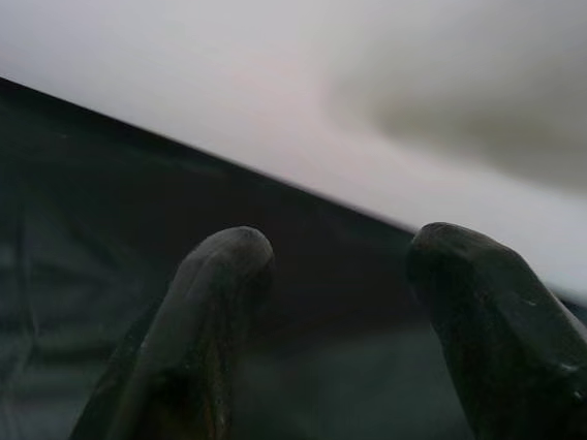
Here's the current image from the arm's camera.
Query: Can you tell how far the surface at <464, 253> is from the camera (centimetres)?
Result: About 7.5 cm
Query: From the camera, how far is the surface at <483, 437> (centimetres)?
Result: About 6.8 cm
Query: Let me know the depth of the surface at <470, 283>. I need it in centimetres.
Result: About 7.1 cm
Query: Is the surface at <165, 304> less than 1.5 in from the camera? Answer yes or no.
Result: No
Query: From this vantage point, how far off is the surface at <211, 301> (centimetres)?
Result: About 6.7 cm
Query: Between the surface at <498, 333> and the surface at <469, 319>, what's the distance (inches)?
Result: About 0.3 in
